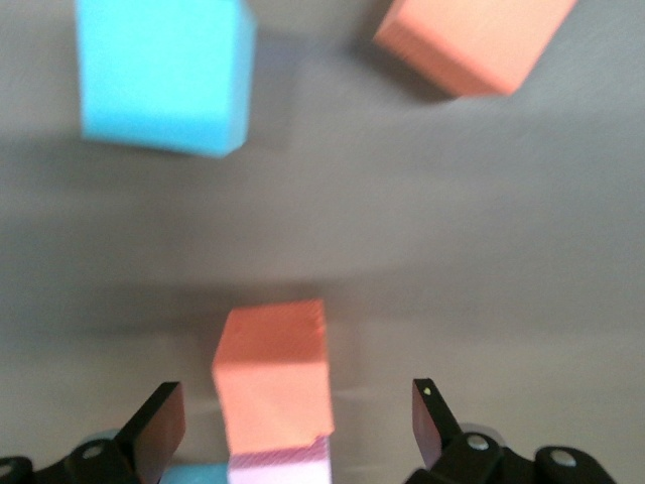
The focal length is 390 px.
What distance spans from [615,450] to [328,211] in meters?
0.307

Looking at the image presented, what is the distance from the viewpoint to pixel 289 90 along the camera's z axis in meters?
0.212

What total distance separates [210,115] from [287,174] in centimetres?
7.5

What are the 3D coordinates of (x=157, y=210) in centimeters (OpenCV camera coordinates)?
(-10.0, -2.0, 23.1)

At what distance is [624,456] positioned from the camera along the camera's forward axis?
1.033 ft

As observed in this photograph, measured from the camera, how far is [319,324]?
0.755 feet

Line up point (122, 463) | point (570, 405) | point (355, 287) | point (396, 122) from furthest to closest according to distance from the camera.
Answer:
point (570, 405)
point (355, 287)
point (396, 122)
point (122, 463)

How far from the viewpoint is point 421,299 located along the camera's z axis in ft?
0.850

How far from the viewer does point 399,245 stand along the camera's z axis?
0.805 feet

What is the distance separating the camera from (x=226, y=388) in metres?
0.202

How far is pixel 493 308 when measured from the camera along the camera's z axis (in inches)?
10.39

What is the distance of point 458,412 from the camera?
0.292 metres

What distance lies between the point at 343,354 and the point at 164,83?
198 mm

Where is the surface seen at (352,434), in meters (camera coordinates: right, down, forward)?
(0.021, 0.144, 0.294)

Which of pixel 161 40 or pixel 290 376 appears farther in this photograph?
pixel 290 376

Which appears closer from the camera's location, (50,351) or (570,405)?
(50,351)

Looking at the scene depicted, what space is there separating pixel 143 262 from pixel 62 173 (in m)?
0.067
